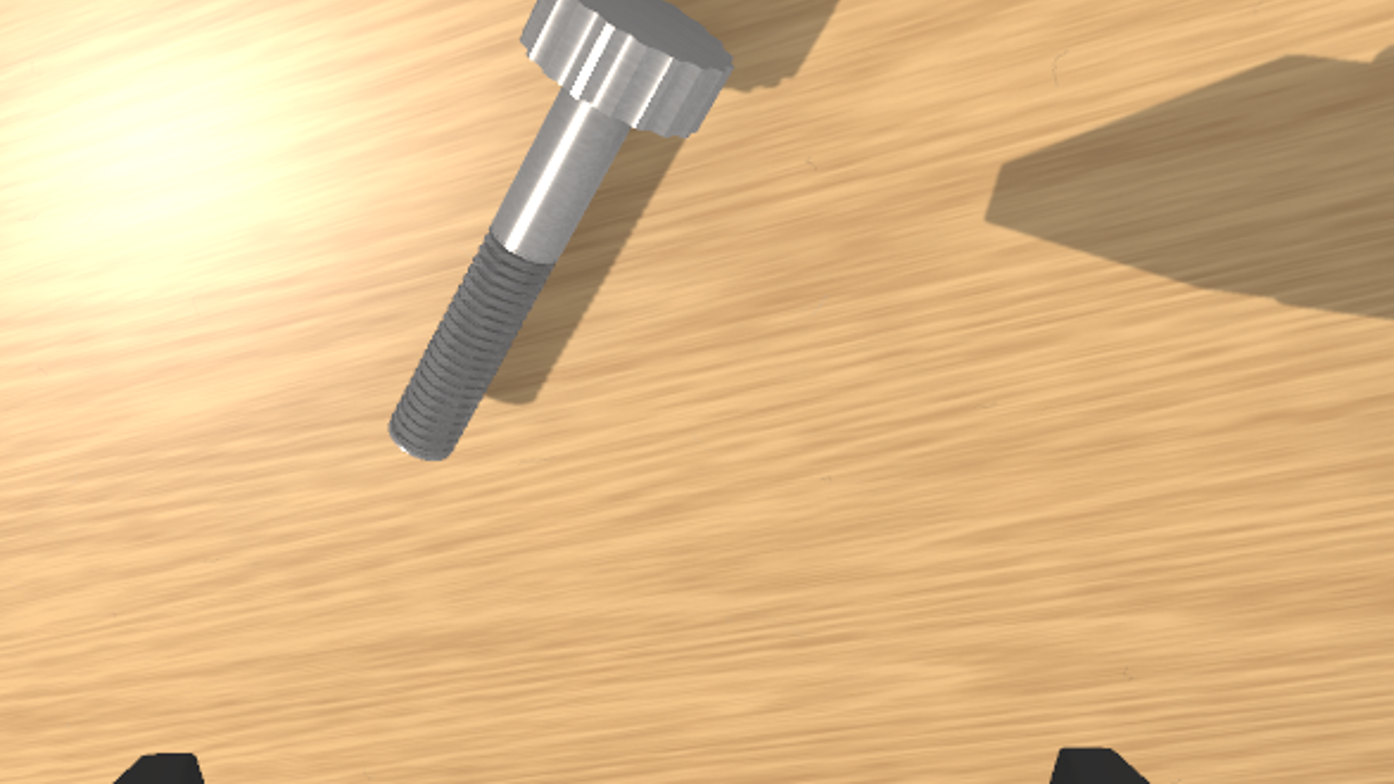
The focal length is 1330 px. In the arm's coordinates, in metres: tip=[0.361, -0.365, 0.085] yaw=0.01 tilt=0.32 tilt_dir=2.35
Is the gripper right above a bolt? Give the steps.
Bolt: pixel (613, 74)
Spot straight below the gripper: (761, 366)
Error right in the image ≈ -0.017 m
Error up in the image ≈ 0.052 m
Image right, in the arm's axes = (cos(yaw), sin(yaw)) = (cos(0.01), sin(0.01)) = (1.000, 0.010)
Image up, in the arm's axes = (-sin(yaw), cos(yaw)) = (-0.010, 1.000)
Move = error right * image right + error up * image up = -0.017 * (1.000, 0.010) + 0.052 * (-0.010, 1.000) = (-0.018, 0.052) m
Goal = tip + move = (0.361, -0.365) + (-0.018, 0.052) = (0.343, -0.313) m
Length of the move = sqrt((-0.018)^2 + 0.052^2) = 0.055 m
Lined up (within 0.02 m)? 0.055 >= 0.02, so no
